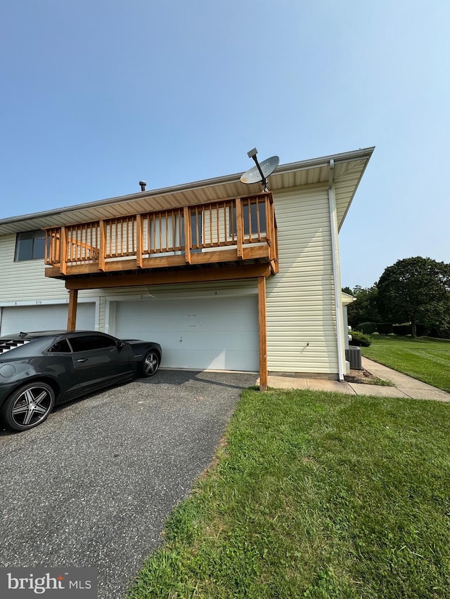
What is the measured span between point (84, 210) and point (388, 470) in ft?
30.6

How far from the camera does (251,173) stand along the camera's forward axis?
5234 millimetres

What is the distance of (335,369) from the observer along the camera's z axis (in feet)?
19.7

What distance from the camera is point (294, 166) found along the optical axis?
5844 mm

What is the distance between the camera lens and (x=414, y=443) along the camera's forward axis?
287 centimetres

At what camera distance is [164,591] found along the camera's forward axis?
130 centimetres

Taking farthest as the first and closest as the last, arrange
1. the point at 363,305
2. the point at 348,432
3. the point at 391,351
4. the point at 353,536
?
the point at 363,305
the point at 391,351
the point at 348,432
the point at 353,536

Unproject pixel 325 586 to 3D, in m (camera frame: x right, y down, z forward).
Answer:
(0.57, 1.64, 1.33)

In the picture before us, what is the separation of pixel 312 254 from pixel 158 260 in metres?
4.06

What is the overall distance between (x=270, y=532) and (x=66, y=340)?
4.04m

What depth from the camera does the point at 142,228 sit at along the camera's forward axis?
5398 millimetres

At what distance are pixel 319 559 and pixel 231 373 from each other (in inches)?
201

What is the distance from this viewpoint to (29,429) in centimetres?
330

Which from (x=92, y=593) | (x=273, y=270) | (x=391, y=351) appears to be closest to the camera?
(x=92, y=593)

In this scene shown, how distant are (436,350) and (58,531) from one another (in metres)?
19.8

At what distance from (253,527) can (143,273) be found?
17.4 feet

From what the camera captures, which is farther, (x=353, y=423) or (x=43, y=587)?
(x=353, y=423)

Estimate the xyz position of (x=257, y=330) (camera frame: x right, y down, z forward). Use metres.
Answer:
(0.94, 0.88, 6.67)

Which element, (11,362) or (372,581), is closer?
(372,581)

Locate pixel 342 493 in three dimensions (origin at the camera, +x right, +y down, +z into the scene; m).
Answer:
(1.04, 1.71, 2.05)

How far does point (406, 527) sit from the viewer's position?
1721 millimetres

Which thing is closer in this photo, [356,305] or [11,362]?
[11,362]

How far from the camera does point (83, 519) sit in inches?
71.1
